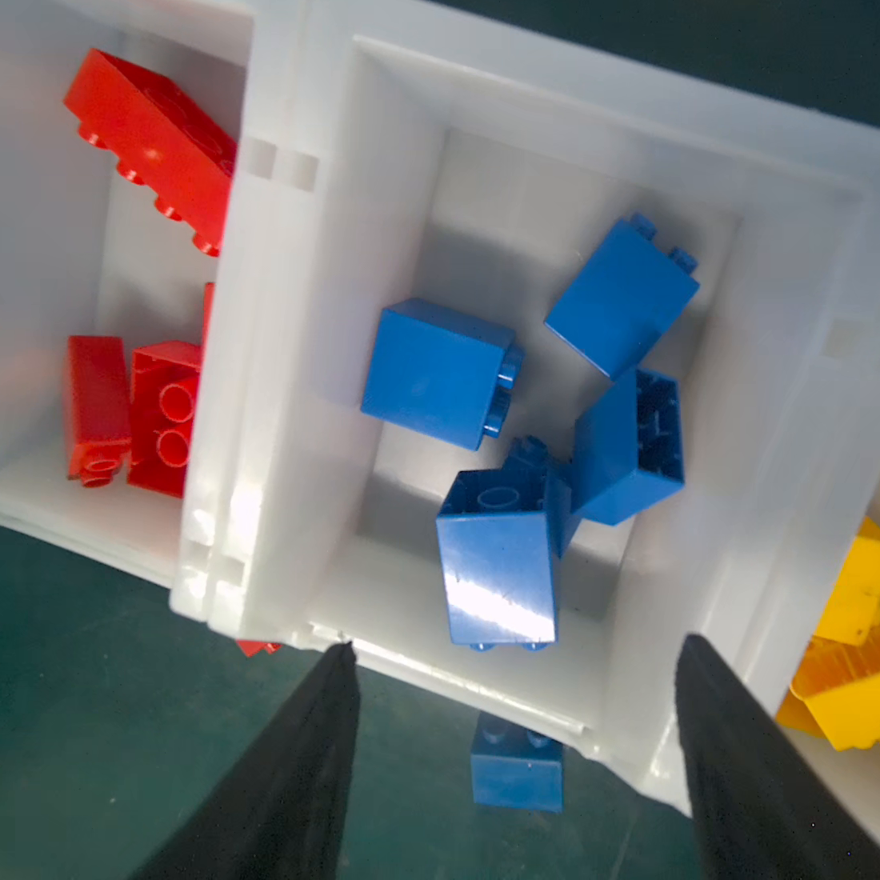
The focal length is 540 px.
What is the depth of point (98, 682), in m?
0.247
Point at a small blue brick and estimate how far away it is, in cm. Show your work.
Pixel: (514, 758)
Opposite edges: (471, 758), (562, 766)
Apparent size = √((562 - 471)² + (766 - 758)²) = 91 px
Actual size ≈ 3.2 cm
Distance from the camera = focal length × actual size / apparent size = 540 × 3.2 / 91 = 19.0 cm
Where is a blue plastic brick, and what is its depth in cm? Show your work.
Pixel: (622, 305)
Opposite edges: (585, 263), (666, 330)
Apparent size = √((666 - 585)² + (330 - 263)²) = 105 px
Actual size ≈ 3.0 cm
Distance from the camera = focal length × actual size / apparent size = 540 × 3.0 / 105 = 15.4 cm
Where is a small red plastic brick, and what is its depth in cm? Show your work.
Pixel: (98, 438)
Opposite edges: (94, 336), (100, 485)
Apparent size = √((100 - 94)² + (485 - 336)²) = 149 px
Actual size ≈ 4.9 cm
Distance from the camera = focal length × actual size / apparent size = 540 × 4.9 / 149 = 17.8 cm
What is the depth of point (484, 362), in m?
0.158
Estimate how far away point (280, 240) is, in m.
0.114
